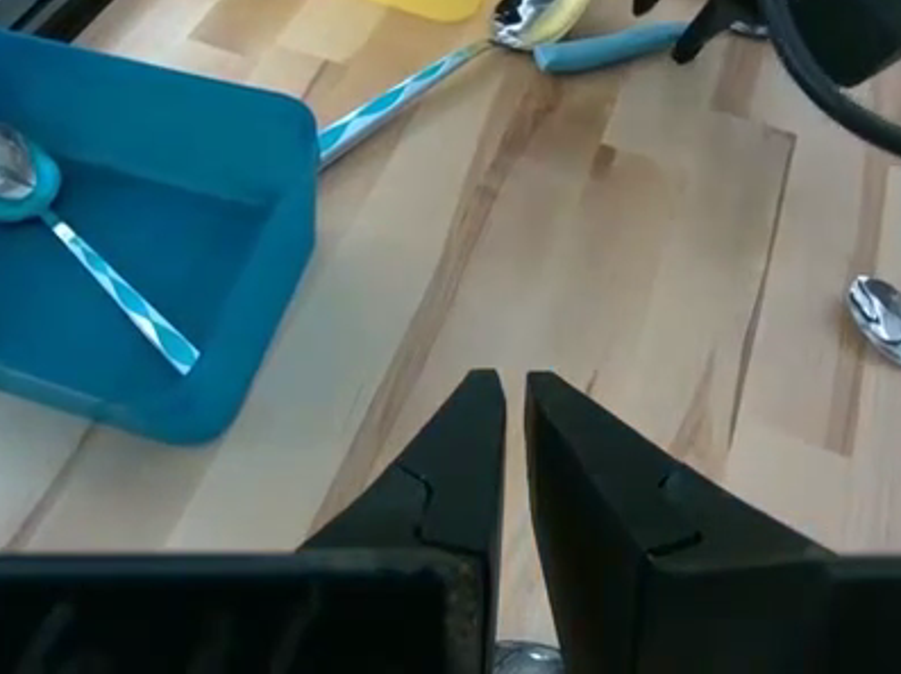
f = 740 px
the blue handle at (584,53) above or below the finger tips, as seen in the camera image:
above
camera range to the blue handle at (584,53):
36.7 centimetres
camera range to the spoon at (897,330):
29.0 centimetres
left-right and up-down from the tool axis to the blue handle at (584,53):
right: 5.7 centimetres and up: 3.3 centimetres
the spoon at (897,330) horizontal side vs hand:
right
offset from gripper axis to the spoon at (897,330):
right: 16.8 centimetres and down: 6.5 centimetres
